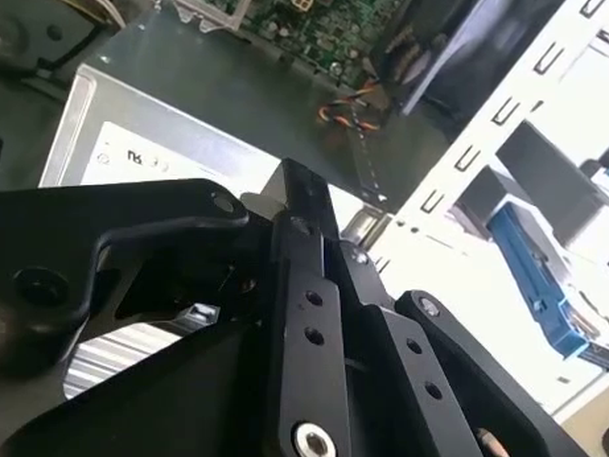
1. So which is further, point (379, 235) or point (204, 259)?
The more distant is point (379, 235).
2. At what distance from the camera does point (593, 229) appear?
The camera is 25.8 cm from point (593, 229).
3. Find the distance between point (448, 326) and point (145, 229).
Close to 6.5 cm.
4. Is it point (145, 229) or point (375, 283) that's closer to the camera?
That's point (145, 229).
